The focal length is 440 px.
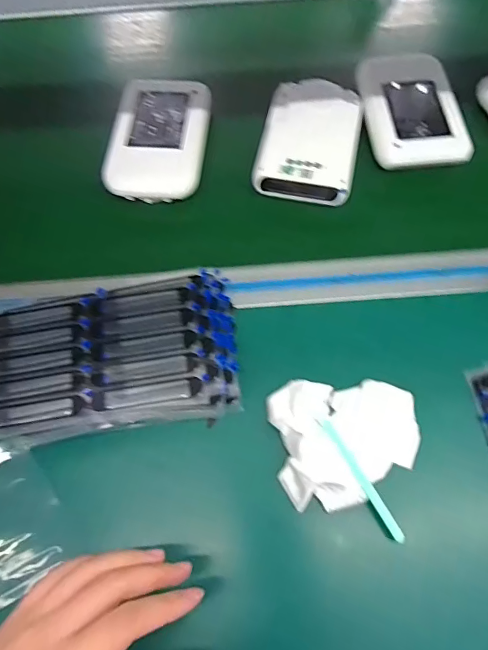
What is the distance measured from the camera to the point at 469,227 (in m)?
0.530

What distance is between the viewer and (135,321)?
0.345 meters

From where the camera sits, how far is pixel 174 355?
0.332m

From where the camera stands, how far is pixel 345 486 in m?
0.318

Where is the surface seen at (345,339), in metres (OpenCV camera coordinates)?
(0.101, 0.015, 0.437)

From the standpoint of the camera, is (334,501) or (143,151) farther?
(143,151)

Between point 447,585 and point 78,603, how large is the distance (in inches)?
16.00

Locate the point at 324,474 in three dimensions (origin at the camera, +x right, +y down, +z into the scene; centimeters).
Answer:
(5.8, 10.7, 31.8)

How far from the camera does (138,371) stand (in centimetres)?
32.7

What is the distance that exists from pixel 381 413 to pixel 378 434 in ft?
0.054

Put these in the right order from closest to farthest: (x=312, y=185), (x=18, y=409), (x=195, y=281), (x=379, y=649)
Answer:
(x=18, y=409)
(x=195, y=281)
(x=312, y=185)
(x=379, y=649)

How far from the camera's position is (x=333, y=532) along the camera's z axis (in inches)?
21.86

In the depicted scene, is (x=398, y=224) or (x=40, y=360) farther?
(x=398, y=224)

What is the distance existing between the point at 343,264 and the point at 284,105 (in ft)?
0.617

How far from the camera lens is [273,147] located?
0.450m

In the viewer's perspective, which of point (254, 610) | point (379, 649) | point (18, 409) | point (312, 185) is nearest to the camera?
point (18, 409)

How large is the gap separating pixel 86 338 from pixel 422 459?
16.22 inches

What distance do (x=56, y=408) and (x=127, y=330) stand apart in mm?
76

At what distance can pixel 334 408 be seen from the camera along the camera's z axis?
0.356 metres

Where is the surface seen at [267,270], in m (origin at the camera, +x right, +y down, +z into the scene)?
(0.022, -0.052, 0.422)

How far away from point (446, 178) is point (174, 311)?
15.01 inches

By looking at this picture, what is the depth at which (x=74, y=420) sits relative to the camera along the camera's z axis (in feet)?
1.050

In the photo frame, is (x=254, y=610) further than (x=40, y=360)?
Yes
